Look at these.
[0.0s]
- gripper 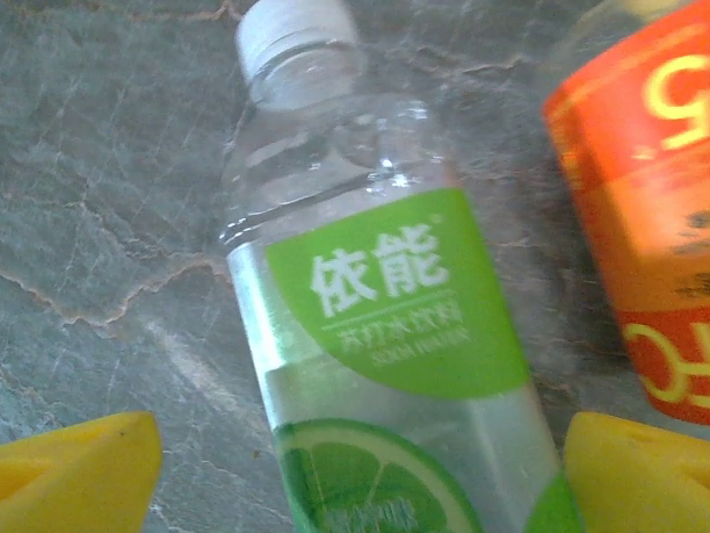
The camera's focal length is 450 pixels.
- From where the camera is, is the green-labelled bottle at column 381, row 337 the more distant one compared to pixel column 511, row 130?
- no
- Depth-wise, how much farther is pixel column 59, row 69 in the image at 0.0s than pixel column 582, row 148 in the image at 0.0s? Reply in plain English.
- Depth-wise, pixel column 59, row 69 in the image at 0.0s exceeds pixel column 582, row 148 in the image at 0.0s by 3.1 inches.
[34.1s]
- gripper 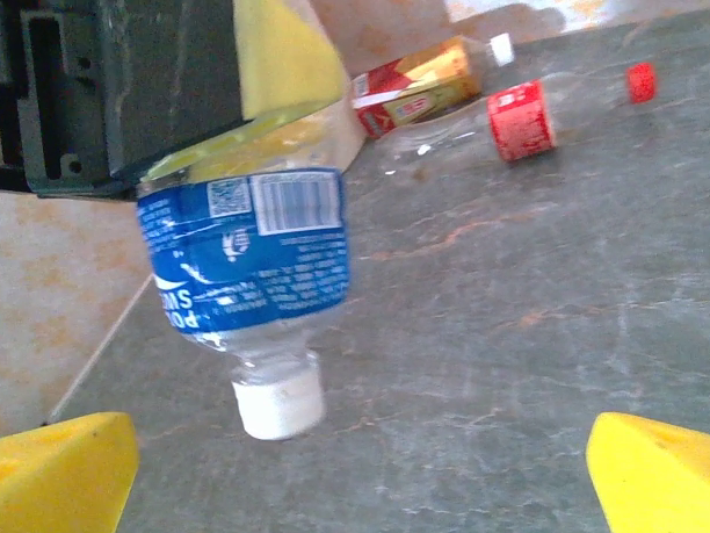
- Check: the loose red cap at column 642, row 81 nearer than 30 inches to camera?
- yes
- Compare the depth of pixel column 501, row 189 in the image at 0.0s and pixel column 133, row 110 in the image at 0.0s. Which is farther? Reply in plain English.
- Between pixel column 501, row 189 in the image at 0.0s and pixel column 133, row 110 in the image at 0.0s, the one lying at greater depth is pixel column 133, row 110 in the image at 0.0s.
